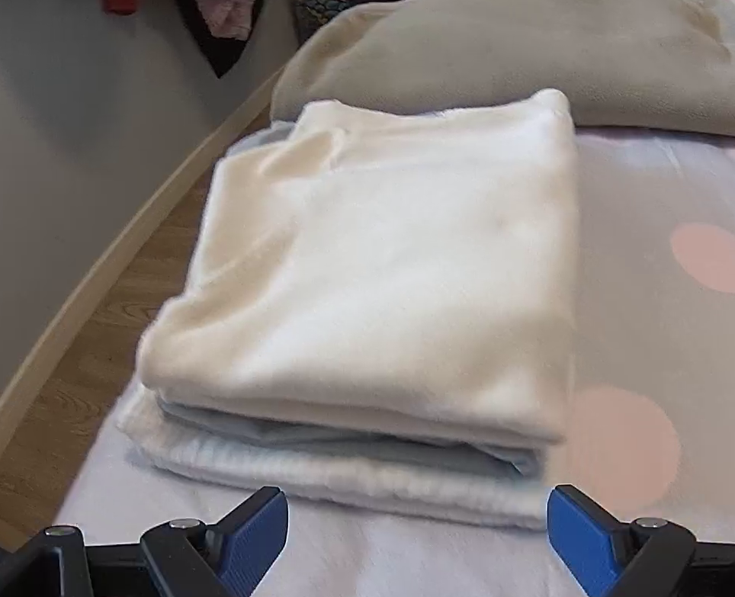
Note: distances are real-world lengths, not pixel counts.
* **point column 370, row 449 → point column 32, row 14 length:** 1.159 m
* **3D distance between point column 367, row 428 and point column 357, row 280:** 0.073 m
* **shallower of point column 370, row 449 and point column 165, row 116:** point column 370, row 449
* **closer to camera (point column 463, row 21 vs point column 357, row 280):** point column 357, row 280
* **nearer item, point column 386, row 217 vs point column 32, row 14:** point column 386, row 217
